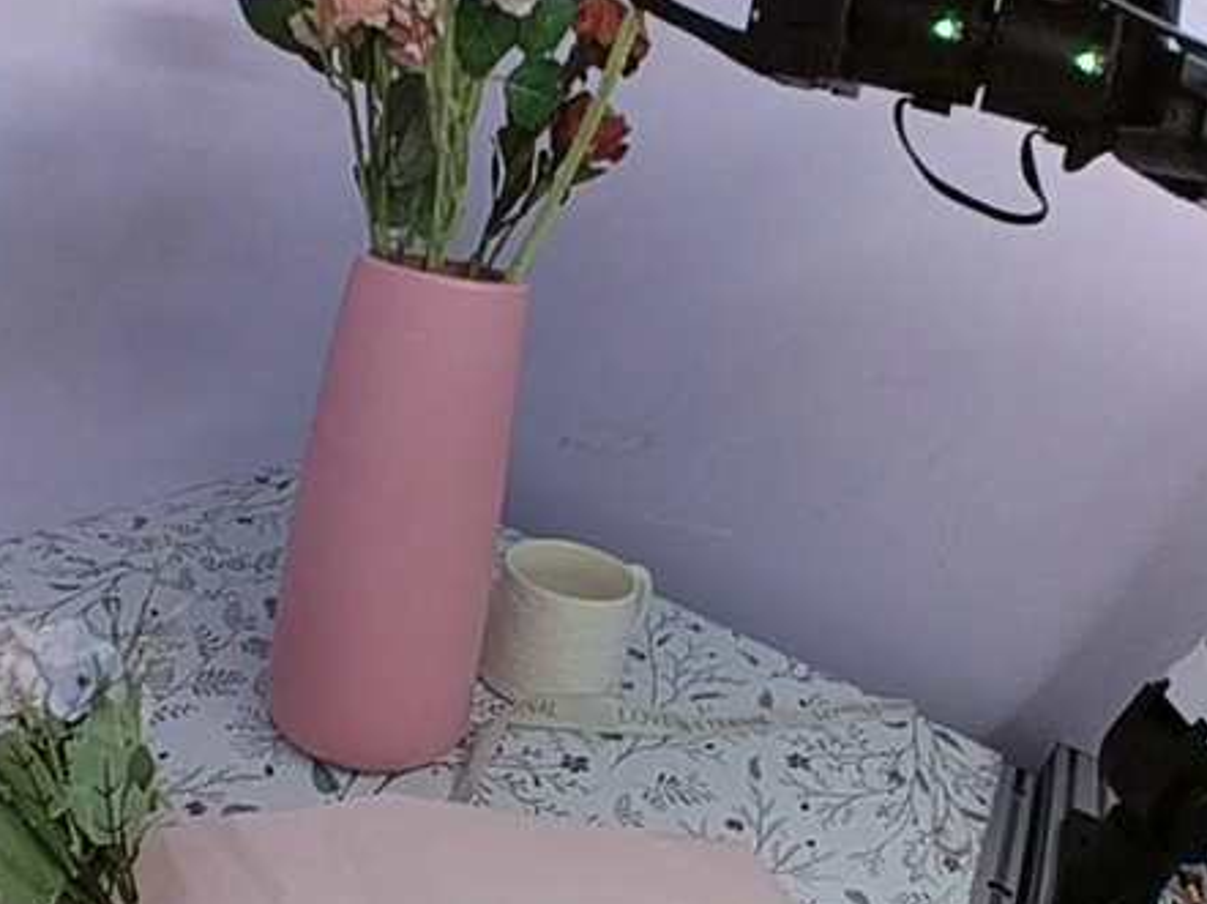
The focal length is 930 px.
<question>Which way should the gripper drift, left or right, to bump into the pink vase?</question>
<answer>Left.</answer>
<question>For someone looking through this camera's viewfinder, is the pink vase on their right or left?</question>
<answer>Left.</answer>
